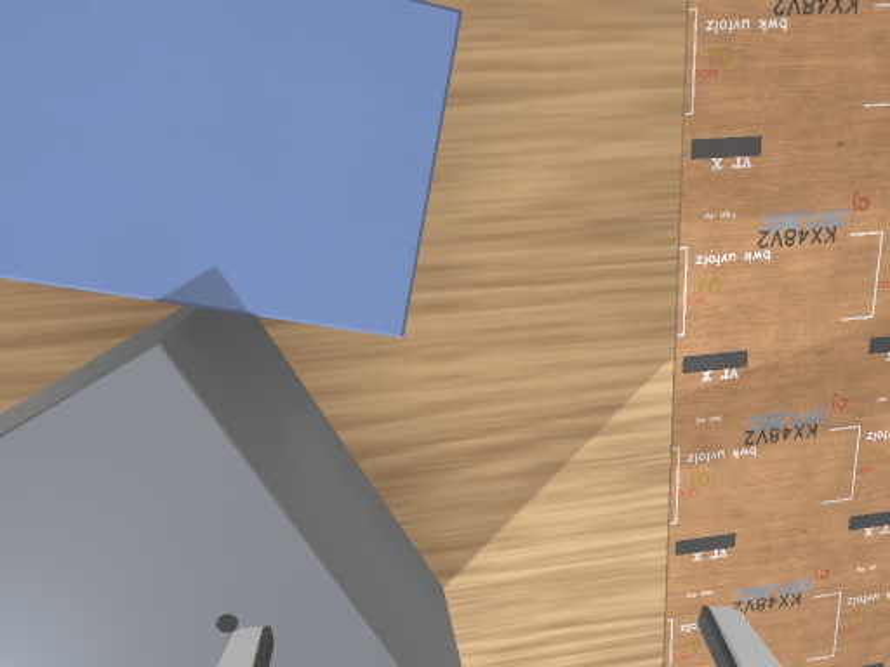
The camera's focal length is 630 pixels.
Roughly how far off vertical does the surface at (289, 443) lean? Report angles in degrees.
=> 0
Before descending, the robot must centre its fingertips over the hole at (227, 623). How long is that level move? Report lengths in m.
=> 0.052
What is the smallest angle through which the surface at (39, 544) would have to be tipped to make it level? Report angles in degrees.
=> 0
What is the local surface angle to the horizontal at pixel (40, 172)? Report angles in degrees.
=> 0
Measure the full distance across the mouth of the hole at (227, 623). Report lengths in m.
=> 0.004
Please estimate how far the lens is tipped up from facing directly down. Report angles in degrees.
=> 16
